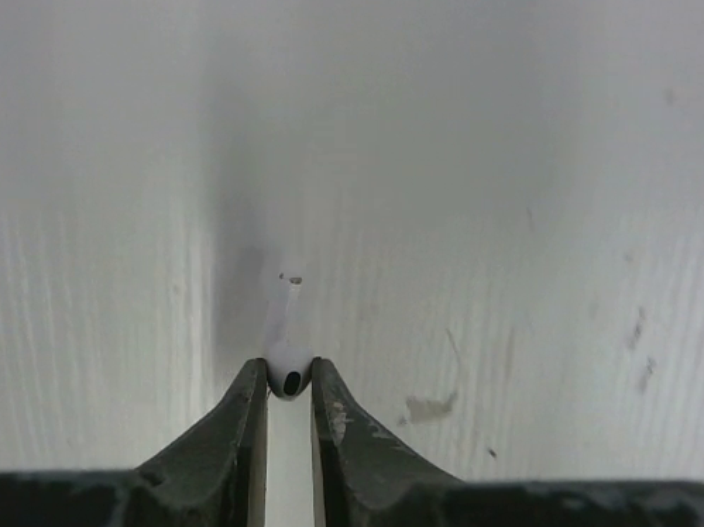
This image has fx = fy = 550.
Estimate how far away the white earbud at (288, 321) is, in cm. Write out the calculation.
True size ~ 3.6 cm
Edges: (288, 268), (288, 399)
Size in the image = 399 - 268 = 131 px
Distance from the camera = focal length * true size / size in the image = 550 * 3.6 / 131 = 15.1 cm
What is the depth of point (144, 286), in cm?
15.3
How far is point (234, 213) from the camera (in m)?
0.148
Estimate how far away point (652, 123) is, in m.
0.141
